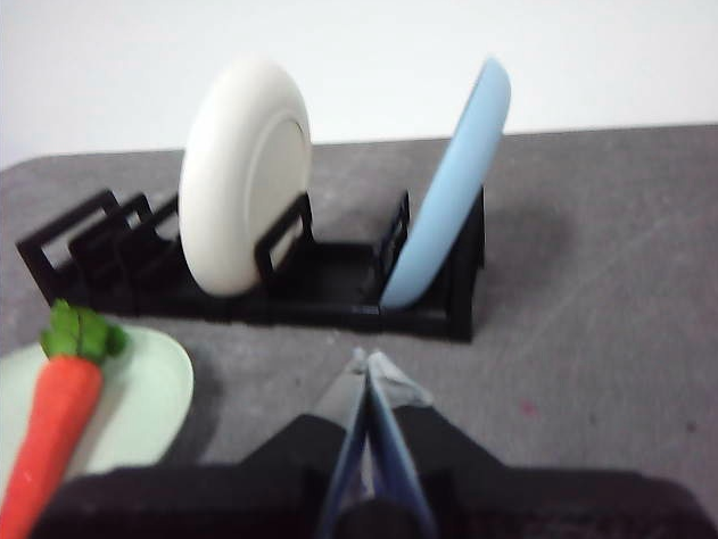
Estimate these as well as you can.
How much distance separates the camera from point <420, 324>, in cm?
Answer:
approximately 39.1 cm
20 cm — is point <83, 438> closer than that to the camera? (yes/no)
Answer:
no
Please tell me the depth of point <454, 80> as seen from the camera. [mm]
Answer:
approximately 728 mm
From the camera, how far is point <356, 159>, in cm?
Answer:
approximately 74.9 cm
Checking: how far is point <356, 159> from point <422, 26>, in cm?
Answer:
approximately 19.9 cm
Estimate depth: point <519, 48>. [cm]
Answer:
approximately 68.4 cm
